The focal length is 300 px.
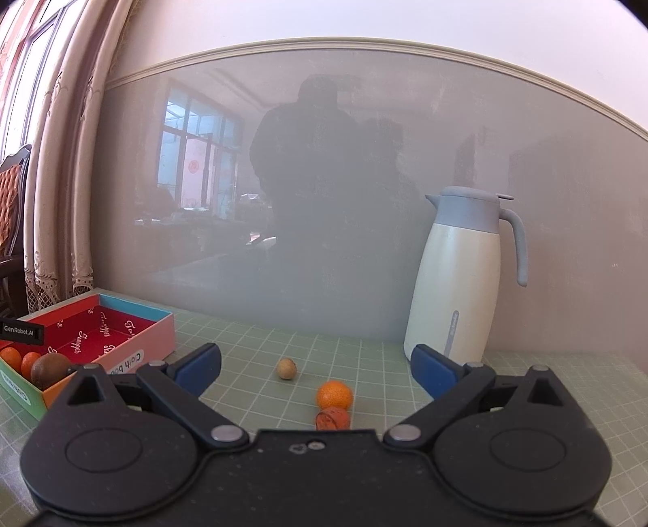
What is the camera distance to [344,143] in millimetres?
481

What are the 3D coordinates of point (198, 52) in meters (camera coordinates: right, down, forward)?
(-0.261, -0.490, 0.488)

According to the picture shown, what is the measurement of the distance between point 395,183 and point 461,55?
300mm

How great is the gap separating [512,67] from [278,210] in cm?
54.9

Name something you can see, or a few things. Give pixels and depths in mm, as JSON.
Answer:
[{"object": "small tan fruit", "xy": [286, 368], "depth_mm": 360}, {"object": "box", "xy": [134, 349], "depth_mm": 293}, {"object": "reddish-orange fruit", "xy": [332, 418], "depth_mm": 259}, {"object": "tangerine", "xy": [334, 395], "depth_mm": 292}]

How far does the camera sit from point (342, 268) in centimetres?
52.1

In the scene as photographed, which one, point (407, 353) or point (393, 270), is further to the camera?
point (393, 270)

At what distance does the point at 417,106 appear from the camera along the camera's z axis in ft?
1.455

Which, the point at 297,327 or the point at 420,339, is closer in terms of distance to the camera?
the point at 420,339

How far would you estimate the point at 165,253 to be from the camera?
1.924ft

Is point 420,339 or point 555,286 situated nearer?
point 420,339

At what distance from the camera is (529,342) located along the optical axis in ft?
1.541

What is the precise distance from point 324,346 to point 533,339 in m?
0.409

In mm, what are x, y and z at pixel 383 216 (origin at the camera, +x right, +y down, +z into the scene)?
(110, -100, 493)

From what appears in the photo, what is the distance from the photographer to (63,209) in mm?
520

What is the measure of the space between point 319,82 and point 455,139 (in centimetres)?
26.2

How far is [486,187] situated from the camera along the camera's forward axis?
1.464 ft

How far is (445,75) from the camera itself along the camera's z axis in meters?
0.419
